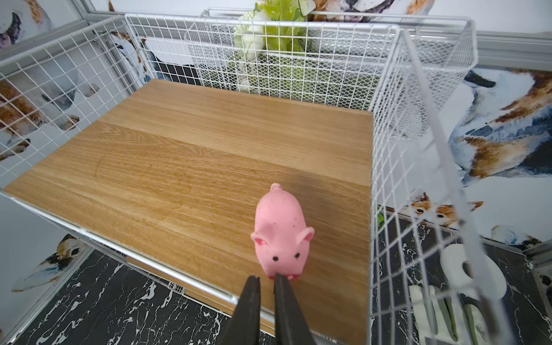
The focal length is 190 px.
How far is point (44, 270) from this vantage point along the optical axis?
53.4 centimetres

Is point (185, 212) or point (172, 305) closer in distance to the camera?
point (185, 212)

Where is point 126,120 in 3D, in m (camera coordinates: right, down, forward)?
(-0.160, -0.057, 0.219)

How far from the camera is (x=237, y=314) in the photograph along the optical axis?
64 millimetres

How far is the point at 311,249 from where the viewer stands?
0.391 ft

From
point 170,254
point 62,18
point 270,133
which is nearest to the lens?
point 170,254

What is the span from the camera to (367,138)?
0.578ft

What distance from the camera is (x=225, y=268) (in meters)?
0.119

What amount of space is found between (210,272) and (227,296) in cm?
1.7

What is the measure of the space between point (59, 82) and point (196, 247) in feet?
2.050

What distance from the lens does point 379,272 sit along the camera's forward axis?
0.479 meters

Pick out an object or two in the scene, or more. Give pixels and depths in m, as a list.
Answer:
- pig [281, 233]: 0.094 m

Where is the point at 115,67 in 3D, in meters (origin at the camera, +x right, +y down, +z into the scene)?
(-0.441, -0.291, 0.559)

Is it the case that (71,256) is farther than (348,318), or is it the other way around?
(71,256)

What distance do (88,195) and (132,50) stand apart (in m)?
0.549

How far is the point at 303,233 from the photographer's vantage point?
0.307ft

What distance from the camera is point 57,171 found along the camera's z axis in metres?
0.176

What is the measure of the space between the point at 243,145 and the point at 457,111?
42.6 cm
